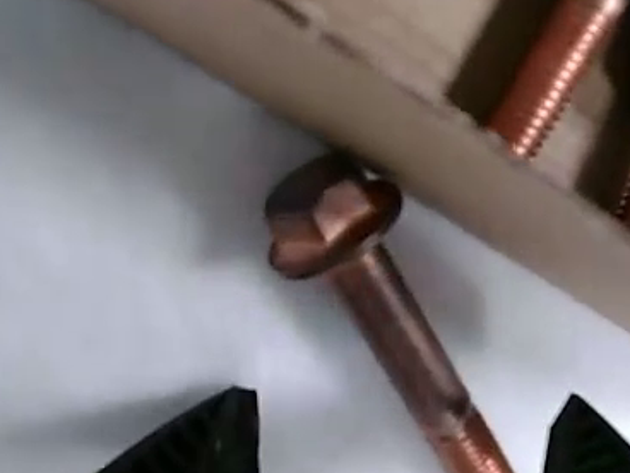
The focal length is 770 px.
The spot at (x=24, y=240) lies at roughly 11.7 centimeters from the camera.
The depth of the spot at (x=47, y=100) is 11.7 centimeters.
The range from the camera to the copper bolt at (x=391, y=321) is 12.6 centimeters.
